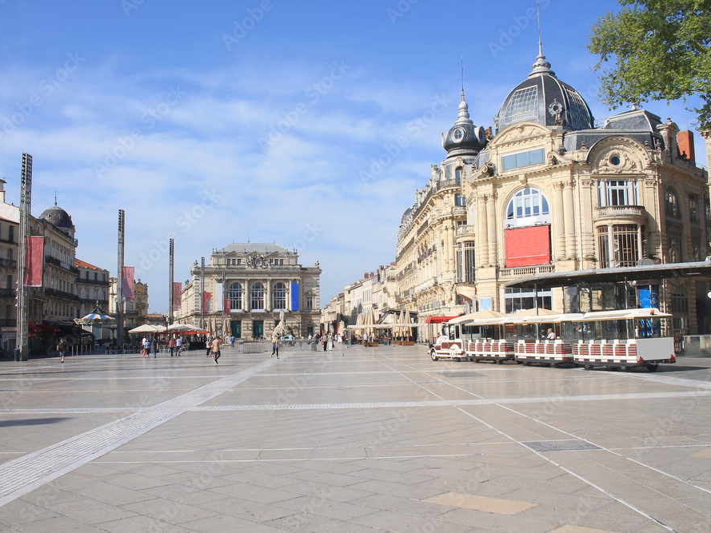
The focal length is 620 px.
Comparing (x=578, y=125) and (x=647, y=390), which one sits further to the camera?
(x=578, y=125)

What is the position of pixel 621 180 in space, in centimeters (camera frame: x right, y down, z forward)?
(1922, -623, 4519)

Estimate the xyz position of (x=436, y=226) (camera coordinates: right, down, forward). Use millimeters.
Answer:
(7759, -3839, 59973)

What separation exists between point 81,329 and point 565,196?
4574 centimetres

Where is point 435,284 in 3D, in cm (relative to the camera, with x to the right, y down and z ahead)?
(759, 167, 5928)

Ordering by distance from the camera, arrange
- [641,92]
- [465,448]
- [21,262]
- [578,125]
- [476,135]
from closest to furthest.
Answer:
[465,448] → [641,92] → [21,262] → [578,125] → [476,135]

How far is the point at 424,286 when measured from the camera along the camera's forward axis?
2640 inches

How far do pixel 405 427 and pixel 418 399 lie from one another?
416 centimetres

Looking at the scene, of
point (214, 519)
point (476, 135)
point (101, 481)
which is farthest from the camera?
point (476, 135)

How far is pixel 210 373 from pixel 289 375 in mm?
4032

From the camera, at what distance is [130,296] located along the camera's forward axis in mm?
50663

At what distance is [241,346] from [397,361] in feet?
80.8

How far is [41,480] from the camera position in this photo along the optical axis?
298 inches

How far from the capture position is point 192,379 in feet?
76.4

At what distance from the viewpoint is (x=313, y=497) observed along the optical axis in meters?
6.78

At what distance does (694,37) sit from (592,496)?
15966 mm

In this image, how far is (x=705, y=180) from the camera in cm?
5042

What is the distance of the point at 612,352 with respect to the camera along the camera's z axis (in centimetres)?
2432

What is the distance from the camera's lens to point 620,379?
20620 mm

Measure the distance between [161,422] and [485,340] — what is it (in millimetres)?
23837

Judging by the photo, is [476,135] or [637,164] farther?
[476,135]

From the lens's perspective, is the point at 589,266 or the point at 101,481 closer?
the point at 101,481

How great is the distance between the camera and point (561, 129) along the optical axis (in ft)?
152
